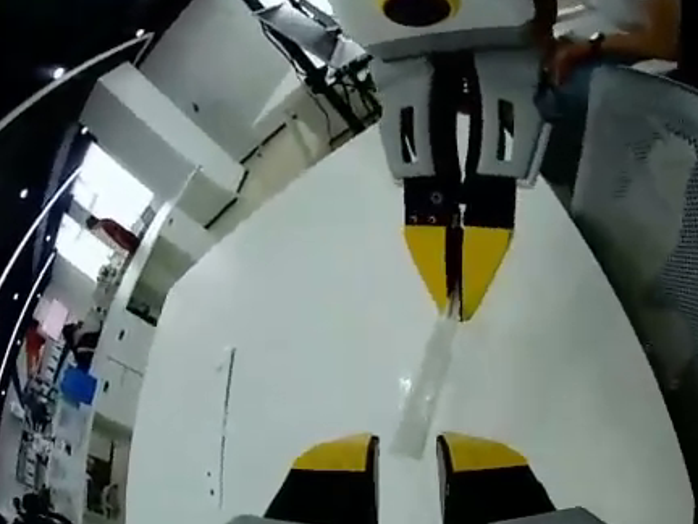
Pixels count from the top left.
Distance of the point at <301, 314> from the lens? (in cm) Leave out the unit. 51.5
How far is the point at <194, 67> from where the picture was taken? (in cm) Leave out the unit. 414.9
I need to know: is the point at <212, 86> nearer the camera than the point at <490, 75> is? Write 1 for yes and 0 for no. 0
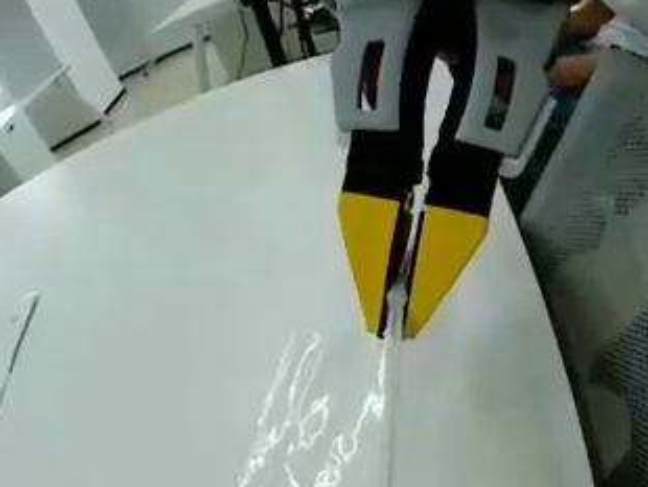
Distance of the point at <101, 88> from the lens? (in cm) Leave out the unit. 374.3
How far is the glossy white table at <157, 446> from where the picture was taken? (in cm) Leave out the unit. 29.9
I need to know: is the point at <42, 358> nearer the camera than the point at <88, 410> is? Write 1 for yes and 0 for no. 0
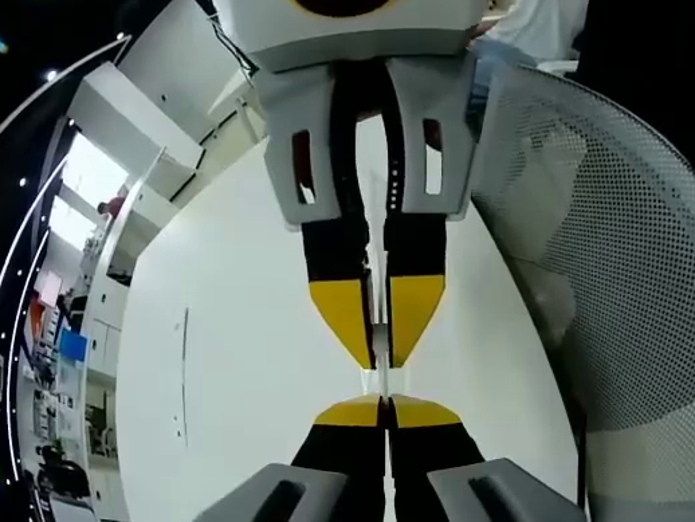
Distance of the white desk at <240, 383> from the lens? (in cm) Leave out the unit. 37.7
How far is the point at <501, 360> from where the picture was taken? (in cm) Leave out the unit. 22.2
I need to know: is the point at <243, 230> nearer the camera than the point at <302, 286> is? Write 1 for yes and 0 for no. 0
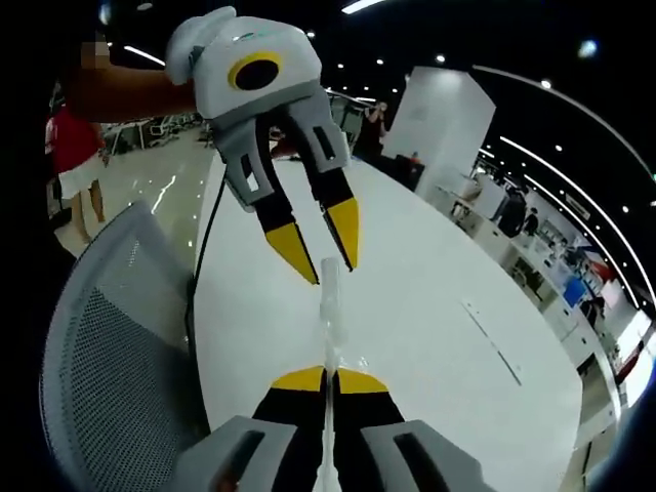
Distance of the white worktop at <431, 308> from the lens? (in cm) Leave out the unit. 43.4
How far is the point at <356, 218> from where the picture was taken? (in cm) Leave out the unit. 14.3
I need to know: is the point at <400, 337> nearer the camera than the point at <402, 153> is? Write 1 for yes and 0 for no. 1
